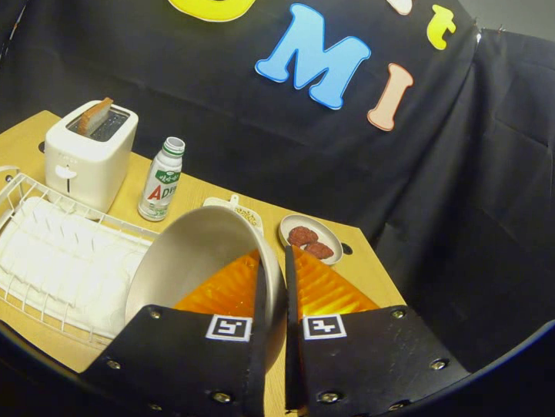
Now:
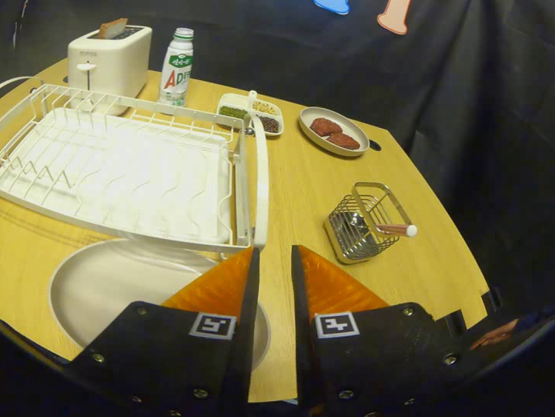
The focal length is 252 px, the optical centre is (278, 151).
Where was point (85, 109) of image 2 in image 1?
[63, 208]
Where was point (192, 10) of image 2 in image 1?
[185, 87]
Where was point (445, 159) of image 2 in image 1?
[410, 248]
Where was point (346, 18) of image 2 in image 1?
[338, 114]
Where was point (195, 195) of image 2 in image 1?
hidden
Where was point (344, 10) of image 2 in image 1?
[337, 105]
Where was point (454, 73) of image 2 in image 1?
[432, 167]
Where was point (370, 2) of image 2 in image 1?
[364, 96]
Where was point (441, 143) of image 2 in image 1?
[408, 234]
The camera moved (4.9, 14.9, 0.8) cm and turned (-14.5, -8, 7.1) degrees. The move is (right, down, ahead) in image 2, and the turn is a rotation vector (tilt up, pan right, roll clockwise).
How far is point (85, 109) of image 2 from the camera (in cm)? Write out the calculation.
Same point in image 1: (63, 208)
Lens distortion: too large to triangulate
Depth by eye ≈ 34.7 cm
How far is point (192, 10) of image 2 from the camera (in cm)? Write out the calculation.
Same point in image 1: (185, 87)
Lens distortion: too large to triangulate
Depth by eye ≈ 62.8 cm
